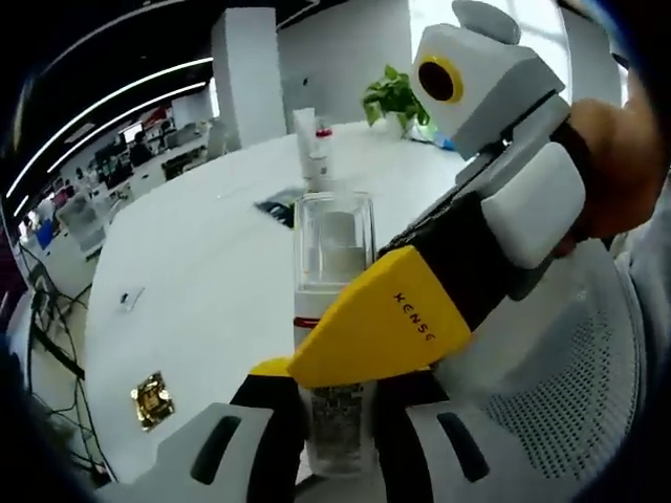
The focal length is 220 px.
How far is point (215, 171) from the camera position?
2.434 feet

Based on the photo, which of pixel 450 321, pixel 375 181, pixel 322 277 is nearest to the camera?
pixel 450 321

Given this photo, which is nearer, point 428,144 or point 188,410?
point 188,410

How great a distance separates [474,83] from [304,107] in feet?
12.005

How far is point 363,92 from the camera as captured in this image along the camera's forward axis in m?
2.259

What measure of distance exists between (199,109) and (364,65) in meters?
4.051

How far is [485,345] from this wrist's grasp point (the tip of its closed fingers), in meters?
0.178

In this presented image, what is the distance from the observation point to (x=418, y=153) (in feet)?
2.358

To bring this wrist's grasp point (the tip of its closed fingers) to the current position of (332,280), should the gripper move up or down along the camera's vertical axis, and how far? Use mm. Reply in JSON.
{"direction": "up", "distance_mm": 41}

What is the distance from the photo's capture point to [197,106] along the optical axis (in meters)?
3.544

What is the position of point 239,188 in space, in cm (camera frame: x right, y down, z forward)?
(-27.5, -17.5, 55.1)

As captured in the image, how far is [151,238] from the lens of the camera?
1.312ft

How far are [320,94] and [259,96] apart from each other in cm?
90.6

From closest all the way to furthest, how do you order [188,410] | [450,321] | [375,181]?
[450,321] → [188,410] → [375,181]

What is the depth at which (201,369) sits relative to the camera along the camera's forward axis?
0.602 ft

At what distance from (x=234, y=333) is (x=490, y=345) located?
28.5 cm

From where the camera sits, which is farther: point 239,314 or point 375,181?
point 375,181

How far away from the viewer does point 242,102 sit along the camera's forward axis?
2.105 metres

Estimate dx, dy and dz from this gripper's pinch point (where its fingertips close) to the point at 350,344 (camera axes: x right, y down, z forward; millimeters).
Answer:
(5, -30, -78)

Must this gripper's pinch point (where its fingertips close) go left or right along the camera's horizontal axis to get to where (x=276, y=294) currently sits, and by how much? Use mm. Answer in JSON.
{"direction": "left", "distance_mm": 76}

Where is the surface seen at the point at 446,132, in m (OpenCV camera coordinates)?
(0.059, -0.066, 0.101)

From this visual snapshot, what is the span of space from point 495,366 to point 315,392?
20.5 cm

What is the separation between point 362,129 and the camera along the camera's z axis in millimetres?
1156

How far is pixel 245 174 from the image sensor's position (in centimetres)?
63.9

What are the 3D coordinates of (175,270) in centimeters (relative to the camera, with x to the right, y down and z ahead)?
(-28.2, 3.3, 30.6)

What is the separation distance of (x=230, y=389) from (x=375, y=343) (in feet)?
0.681

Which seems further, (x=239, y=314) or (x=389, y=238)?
(x=389, y=238)
